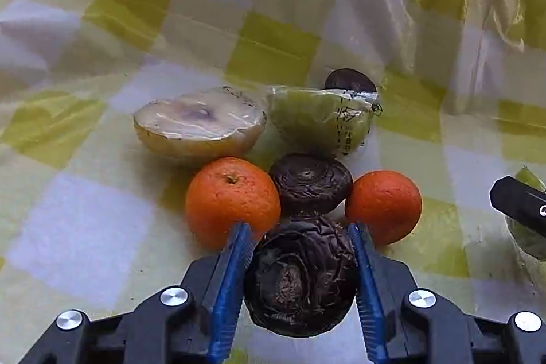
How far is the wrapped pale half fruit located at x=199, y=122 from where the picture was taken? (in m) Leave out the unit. 0.161
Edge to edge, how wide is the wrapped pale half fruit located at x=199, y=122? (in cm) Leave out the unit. 6.1
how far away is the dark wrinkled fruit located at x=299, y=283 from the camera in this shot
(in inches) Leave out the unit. 3.8
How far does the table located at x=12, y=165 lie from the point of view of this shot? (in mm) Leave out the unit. 141
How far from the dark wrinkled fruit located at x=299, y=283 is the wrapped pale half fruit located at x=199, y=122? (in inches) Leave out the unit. 3.7
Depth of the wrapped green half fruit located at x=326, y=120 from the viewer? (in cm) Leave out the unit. 17.3
